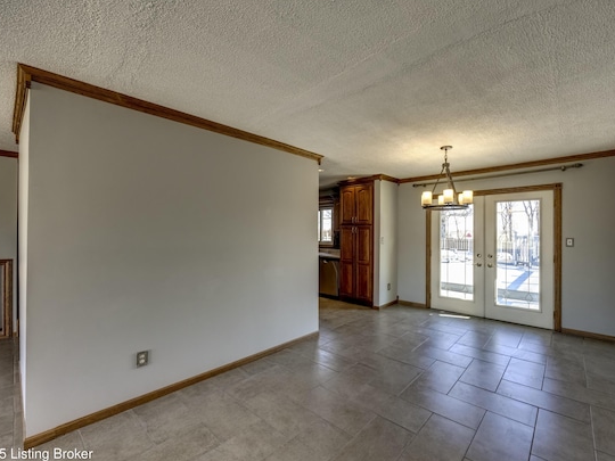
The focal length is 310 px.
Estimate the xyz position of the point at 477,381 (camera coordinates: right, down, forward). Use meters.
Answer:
(1.58, 1.41, 2.74)

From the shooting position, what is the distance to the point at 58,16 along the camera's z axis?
1585 mm

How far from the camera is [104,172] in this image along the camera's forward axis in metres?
2.43

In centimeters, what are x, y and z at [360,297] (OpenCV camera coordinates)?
(100, 125, 567)

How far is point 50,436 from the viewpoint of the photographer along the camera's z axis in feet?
7.14

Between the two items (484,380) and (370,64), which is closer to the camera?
(370,64)

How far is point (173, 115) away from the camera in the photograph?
2.74 metres

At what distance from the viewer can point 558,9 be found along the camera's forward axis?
53.4 inches

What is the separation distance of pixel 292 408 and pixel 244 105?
246cm

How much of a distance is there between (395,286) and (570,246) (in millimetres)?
2769

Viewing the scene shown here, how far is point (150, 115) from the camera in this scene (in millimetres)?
2653

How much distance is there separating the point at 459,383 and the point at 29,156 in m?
3.77

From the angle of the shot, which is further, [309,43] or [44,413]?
[44,413]

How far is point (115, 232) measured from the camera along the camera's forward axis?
2.47m

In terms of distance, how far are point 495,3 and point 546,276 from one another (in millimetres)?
4115

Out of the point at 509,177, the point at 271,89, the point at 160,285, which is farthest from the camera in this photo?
the point at 509,177

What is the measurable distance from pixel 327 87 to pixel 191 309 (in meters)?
2.22

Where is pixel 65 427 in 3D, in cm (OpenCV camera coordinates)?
(-166, 136, 224)

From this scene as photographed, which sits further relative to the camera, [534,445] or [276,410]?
[276,410]

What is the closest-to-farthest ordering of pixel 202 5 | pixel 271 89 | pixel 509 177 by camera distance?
pixel 202 5 < pixel 271 89 < pixel 509 177

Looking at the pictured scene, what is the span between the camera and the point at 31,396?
214 centimetres

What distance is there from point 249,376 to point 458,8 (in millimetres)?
3175

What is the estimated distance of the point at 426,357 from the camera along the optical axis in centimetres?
329
